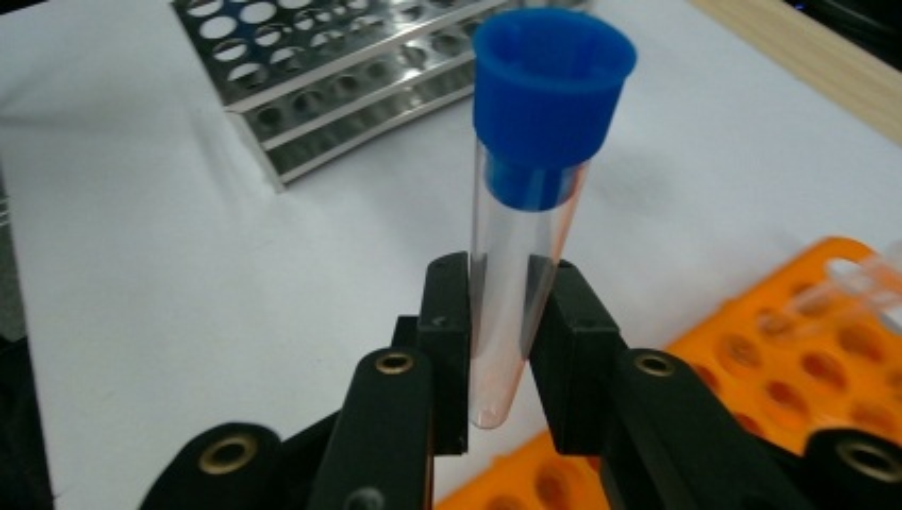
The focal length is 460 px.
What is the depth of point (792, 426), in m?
0.17
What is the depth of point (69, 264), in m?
0.27
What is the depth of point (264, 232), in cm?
27.8
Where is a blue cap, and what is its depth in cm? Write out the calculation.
Position in the image: (556, 58)
Edge pixels: (475, 109), (613, 109)
Span in pixels = 613 - 475 = 138 px
Physical span ≈ 1.4 cm
Distance from the camera = focal length · physical span / span in pixels = 460 · 1.4 / 138 = 4.7 cm
